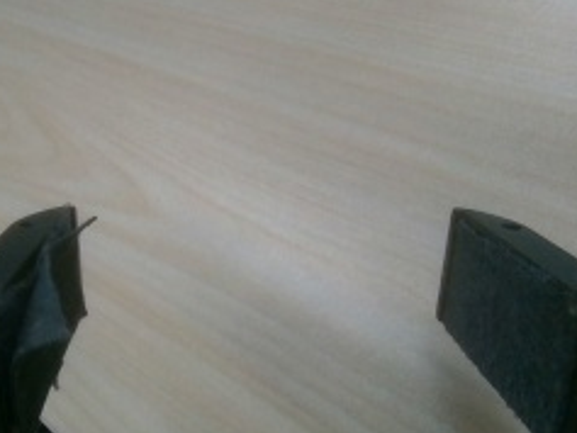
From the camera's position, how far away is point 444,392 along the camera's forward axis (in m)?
0.123

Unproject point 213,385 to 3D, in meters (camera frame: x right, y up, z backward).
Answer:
(-0.019, -0.042, -0.132)

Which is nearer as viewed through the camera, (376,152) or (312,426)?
(312,426)

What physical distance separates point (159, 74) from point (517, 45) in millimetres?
115

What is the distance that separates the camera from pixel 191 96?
0.588 feet

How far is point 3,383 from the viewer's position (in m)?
0.064

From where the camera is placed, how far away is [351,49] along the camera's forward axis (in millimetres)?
174

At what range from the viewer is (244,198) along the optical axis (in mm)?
156

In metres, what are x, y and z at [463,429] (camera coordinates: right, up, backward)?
(0.036, -0.045, -0.119)

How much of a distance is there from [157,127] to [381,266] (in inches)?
3.48

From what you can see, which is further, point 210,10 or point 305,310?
point 210,10

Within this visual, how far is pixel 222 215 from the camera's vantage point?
0.155 meters

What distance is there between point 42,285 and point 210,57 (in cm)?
13.0

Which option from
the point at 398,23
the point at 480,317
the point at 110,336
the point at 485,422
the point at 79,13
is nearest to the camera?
the point at 480,317

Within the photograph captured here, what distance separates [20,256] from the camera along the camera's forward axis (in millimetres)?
74

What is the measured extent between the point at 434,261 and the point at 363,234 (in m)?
0.018

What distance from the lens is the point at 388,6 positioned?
0.589 feet

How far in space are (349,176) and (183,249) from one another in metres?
0.052

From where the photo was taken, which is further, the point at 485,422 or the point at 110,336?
the point at 110,336

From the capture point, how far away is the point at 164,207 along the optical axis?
0.160m

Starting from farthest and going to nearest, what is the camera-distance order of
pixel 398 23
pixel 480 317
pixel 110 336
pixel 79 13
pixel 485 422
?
1. pixel 79 13
2. pixel 398 23
3. pixel 110 336
4. pixel 485 422
5. pixel 480 317

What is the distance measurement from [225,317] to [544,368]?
0.083 metres

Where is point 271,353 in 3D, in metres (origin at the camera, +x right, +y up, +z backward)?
(-0.005, -0.034, -0.133)
